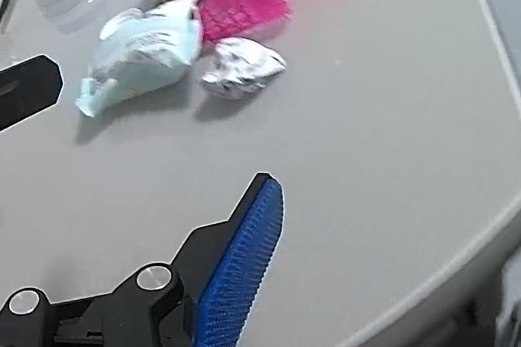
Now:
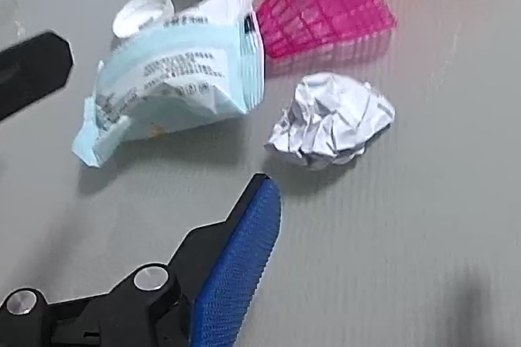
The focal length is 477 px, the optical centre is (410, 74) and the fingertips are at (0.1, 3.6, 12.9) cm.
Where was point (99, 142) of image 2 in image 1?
[93, 100]
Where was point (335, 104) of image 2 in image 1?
[243, 54]
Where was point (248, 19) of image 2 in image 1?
[193, 12]
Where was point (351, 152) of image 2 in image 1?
[253, 83]
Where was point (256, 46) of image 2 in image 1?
[197, 28]
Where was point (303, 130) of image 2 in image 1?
[223, 70]
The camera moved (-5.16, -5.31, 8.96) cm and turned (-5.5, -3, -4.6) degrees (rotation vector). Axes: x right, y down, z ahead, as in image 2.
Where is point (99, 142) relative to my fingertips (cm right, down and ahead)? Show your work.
In image 1: (93, 100)
Lens distortion: too large to triangulate
Depth by eye ~ 17.3 cm
Right of the camera ~ -13.5 cm
Down from the camera ~ 2.9 cm
Offset = (right, down, depth) - fingertips = (-13.5, 2.9, 17.3) - (0.1, 3.6, 12.9) = (-13.6, -0.7, 4.4) cm
Between the fingers? no
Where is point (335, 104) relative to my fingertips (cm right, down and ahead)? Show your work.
In image 1: (243, 54)
Lens distortion: small
Without the rotation = (243, 54) rotated by (5.5, 3, 4.6) degrees = (273, -4)
Parallax in y = -4 - 104 = -108 px
Pixels from centre = -4 - 74 = -78 px
Depth = (focal length * move down - pixels from centre * move ahead) / parallax = (477 * (-5.31) - (-78) * 8.96) / (-108) = (-2532.87 - (-698.88)) / (-108) = -1833.99 / (-108) = 17.0 cm
Right of the camera = (x - centre x) * depth / focal length = (335 - 410) * 17.0 / 477 = -2.7 cm
Down from the camera = (y - centre y) * depth / focal length = (104 - 74) * 17.0 / 477 = 1.1 cm
Offset = (right, down, depth) - fingertips = (-2.7, 1.1, 17.0) - (0.1, 3.6, 12.9) = (-2.8, -2.5, 4.1) cm
Between the fingers? no
